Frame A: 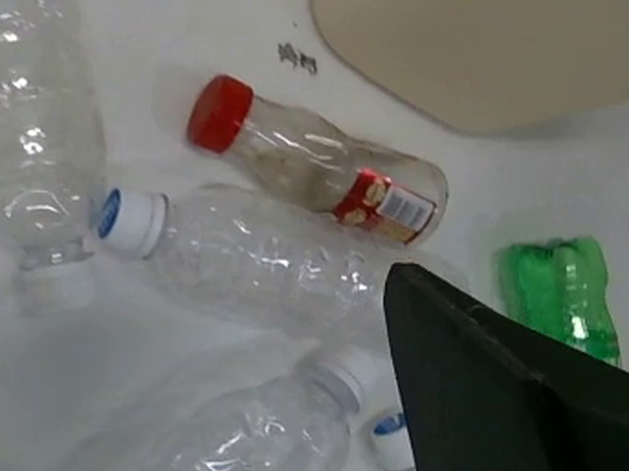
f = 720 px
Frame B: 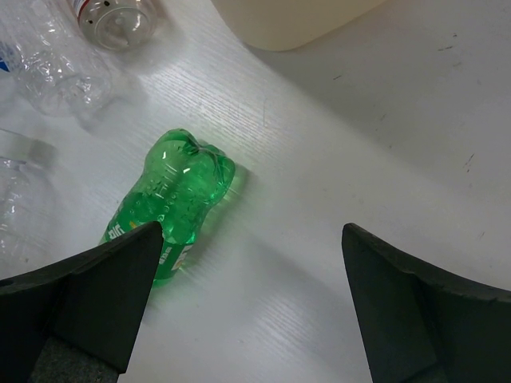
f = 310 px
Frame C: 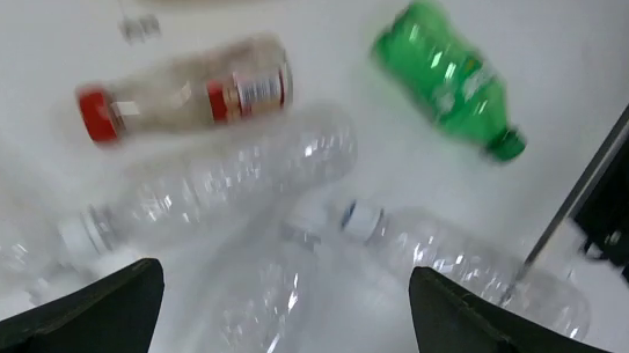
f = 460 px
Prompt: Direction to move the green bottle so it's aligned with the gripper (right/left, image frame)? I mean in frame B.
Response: right

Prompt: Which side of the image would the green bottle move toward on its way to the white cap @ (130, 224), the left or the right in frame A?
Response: left

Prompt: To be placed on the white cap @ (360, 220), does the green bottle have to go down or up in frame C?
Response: down

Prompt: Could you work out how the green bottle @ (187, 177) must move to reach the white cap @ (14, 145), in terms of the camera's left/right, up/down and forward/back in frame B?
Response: left 15.0 cm, up 2.8 cm, forward 3.9 cm

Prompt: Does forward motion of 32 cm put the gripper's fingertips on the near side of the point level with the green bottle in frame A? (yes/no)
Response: no

